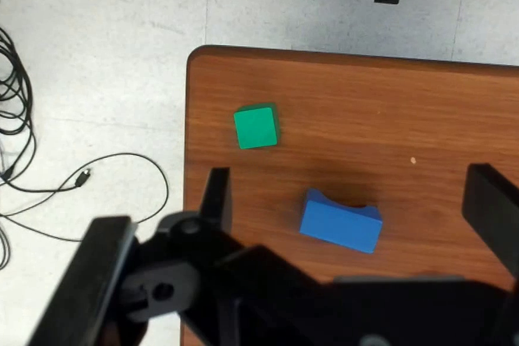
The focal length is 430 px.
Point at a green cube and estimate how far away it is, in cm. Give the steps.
Position in the image: (256, 122)
Edges: (253, 104), (260, 146)
Size in the image = sqrt((260 - 253)**2 + (146 - 104)**2) = 43 px
Physical size ~ 3.1 cm
Distance = focal length * physical size / size in the image = 430 * 3.1 / 43 = 31.0 cm
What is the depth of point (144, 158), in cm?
125.1
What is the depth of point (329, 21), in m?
1.093
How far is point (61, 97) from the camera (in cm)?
124.3
